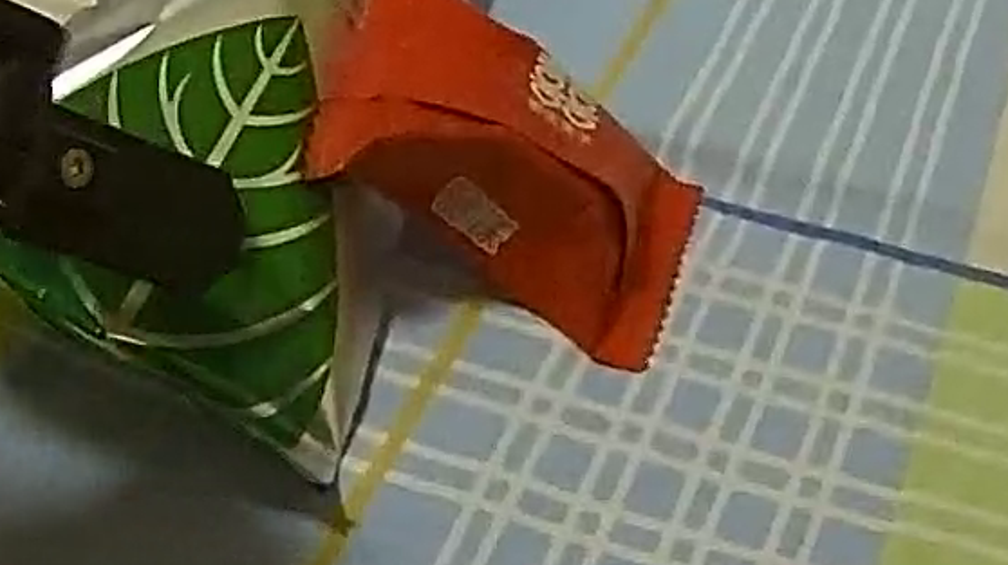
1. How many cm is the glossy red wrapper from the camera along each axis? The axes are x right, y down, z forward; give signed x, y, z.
(-0.6, -1.5, 21.7)
